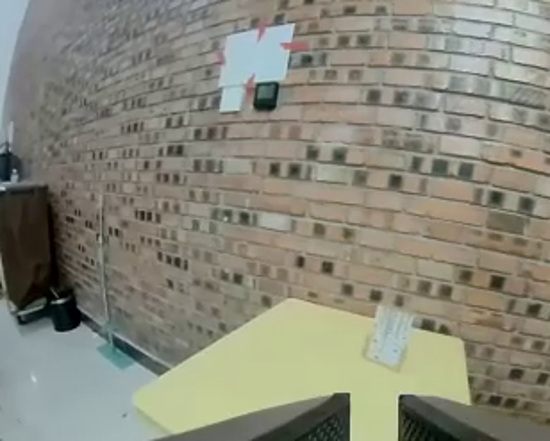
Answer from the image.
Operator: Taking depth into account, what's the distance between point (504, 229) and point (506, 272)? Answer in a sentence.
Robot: From point (504, 229) to point (506, 272) it is 12.8 centimetres.
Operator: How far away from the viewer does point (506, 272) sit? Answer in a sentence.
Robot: From the viewpoint of this photo, point (506, 272) is 55.4 centimetres away.
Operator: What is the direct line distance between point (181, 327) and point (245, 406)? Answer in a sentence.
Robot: The direct distance between point (181, 327) and point (245, 406) works out to 99.9 centimetres.
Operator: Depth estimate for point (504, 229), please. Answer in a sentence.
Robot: The estimated depth of point (504, 229) from the camera is 55.6 centimetres.
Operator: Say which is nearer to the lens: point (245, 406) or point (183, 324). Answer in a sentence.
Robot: Of the two, point (245, 406) and point (183, 324), the one nearest the camera is point (245, 406).
